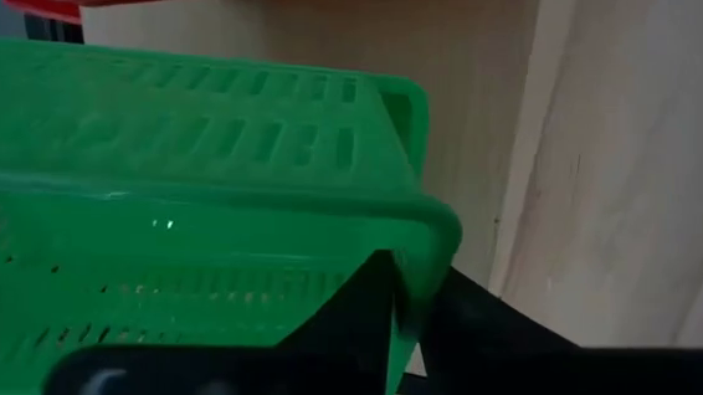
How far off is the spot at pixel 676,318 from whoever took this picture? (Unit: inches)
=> I'd say 11.7 in.
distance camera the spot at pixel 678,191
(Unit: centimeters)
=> Looks like 27.0 cm.
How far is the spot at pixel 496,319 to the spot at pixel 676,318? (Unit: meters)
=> Somewhere around 0.333 m.
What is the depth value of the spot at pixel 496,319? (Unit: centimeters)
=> Estimated at 6.6 cm.
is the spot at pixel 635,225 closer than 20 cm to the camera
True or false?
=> false
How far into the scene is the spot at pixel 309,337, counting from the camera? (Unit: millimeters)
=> Looks like 62 mm.
